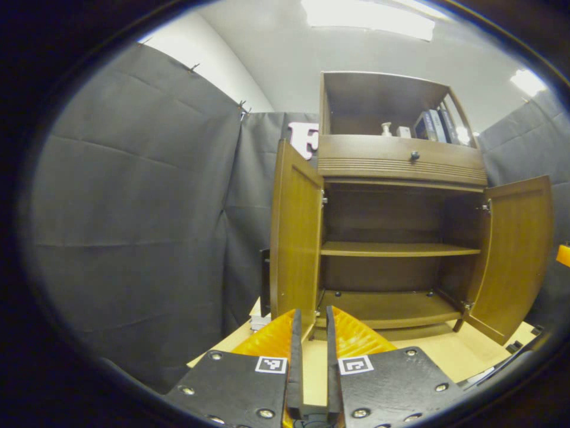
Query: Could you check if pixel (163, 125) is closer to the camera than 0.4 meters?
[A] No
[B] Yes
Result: A
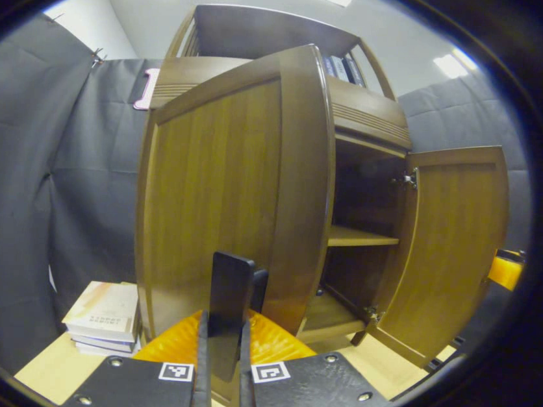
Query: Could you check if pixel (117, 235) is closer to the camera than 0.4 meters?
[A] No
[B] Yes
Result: A
